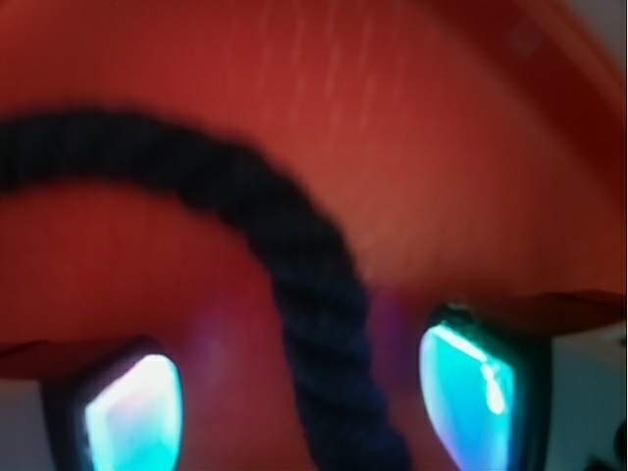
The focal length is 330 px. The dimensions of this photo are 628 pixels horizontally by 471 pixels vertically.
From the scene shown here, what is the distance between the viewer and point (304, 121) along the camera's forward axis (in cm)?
7.5

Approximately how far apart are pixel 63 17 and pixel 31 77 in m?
0.02

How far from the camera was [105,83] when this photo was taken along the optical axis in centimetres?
7.0

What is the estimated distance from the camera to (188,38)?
73mm

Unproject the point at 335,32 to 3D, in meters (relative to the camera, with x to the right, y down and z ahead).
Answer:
(0.009, -0.052, 0.079)

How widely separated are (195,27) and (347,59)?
0.123 feet

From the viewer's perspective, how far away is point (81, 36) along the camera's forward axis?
0.07 metres

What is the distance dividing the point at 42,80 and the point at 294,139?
0.196ft

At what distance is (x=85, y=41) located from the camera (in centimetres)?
6.9

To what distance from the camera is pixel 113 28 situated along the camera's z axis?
6.9 centimetres

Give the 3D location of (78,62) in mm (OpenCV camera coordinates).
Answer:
(-50, -41, 69)

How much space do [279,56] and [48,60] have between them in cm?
5.4

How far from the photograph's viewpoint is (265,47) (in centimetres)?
7.6

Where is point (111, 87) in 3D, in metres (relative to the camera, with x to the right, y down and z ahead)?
(-0.042, -0.035, 0.070)

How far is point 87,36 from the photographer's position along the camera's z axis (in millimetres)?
69

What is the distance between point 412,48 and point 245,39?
0.139 feet

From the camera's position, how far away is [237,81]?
0.07 metres
